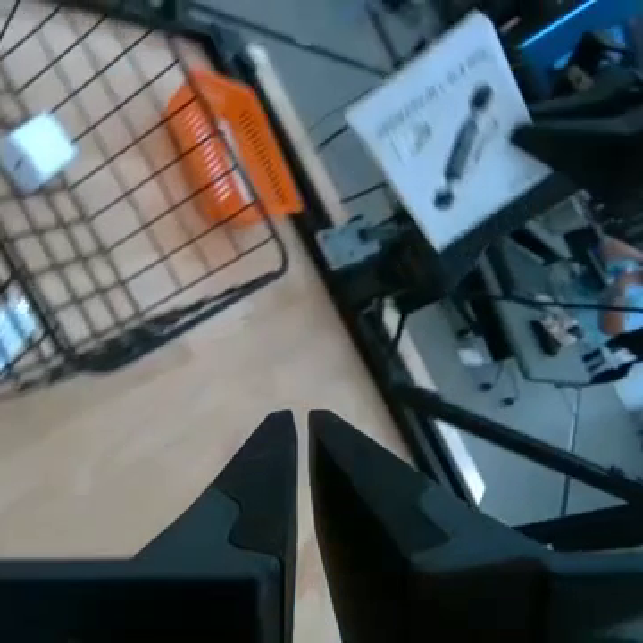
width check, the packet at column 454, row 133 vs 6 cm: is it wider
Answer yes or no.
yes
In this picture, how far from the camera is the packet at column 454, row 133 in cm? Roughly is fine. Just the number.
32
